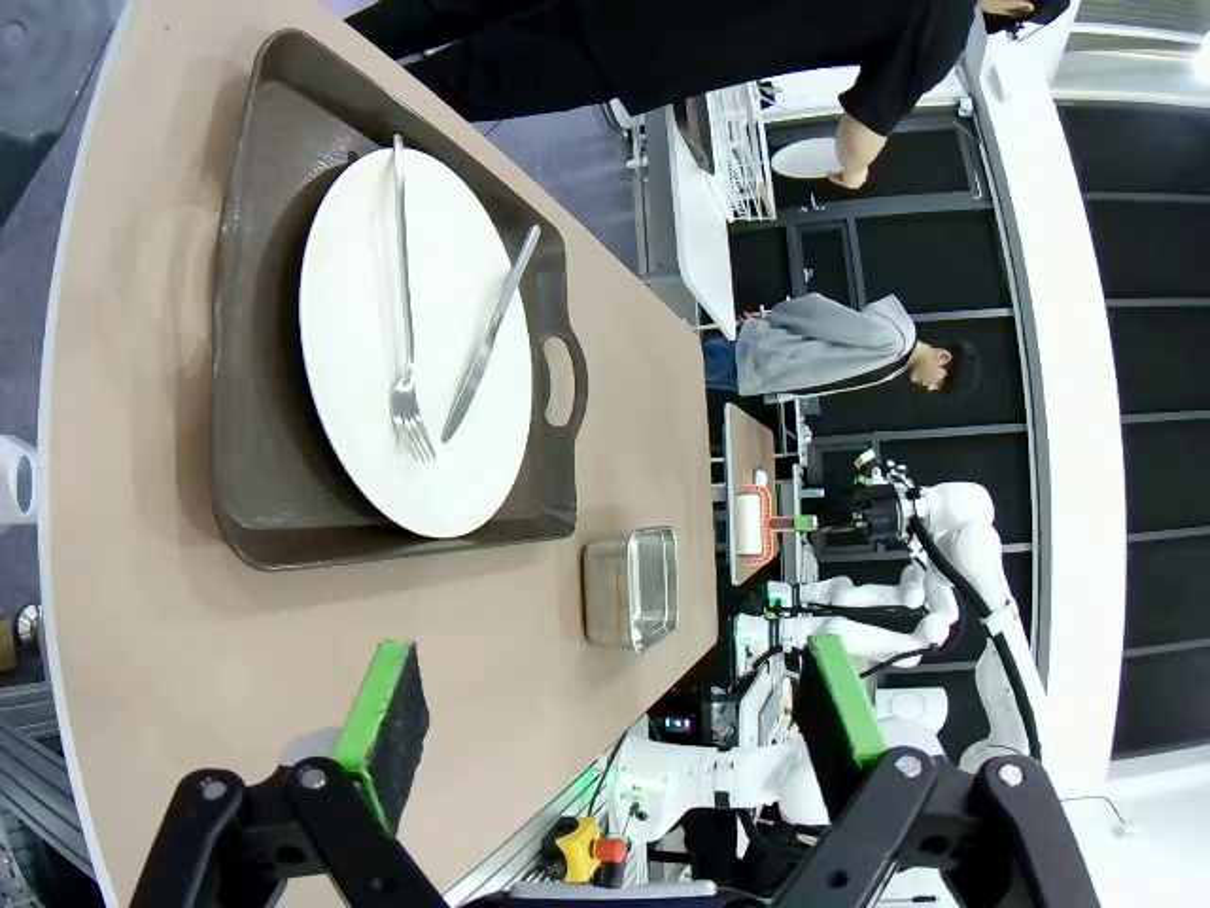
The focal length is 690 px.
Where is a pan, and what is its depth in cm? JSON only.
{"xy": [634, 589], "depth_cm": 66.3}
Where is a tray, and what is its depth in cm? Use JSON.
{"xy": [248, 284], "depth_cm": 30.7}
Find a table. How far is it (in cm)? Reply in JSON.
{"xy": [154, 627], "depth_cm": 25.0}
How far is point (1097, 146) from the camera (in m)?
3.189
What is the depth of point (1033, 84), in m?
3.285
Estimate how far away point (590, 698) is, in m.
0.687
